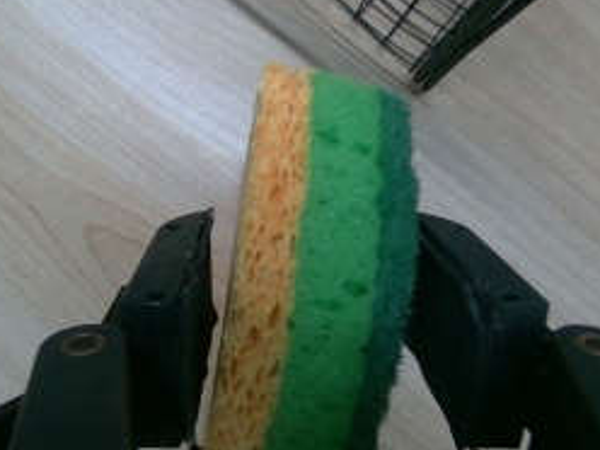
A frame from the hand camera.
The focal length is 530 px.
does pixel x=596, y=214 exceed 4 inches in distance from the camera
yes
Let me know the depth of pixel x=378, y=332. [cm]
7.8 centimetres
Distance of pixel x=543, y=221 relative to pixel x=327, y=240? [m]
0.135 metres
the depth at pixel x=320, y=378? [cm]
7.7 centimetres
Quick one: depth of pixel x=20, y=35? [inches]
6.8 inches
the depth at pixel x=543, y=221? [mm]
187 millimetres
